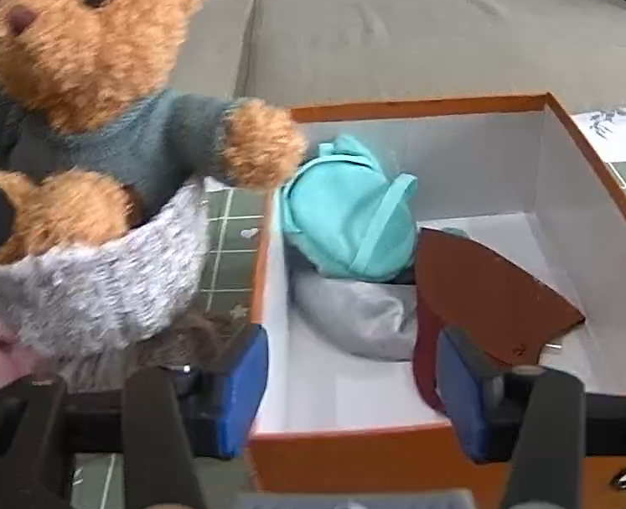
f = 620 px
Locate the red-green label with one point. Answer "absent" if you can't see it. absent
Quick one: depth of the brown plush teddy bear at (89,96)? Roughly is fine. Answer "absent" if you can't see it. 274 mm
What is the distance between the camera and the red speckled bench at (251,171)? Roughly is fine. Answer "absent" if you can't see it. absent
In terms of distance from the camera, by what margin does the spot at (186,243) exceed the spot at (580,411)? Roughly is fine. 231 mm
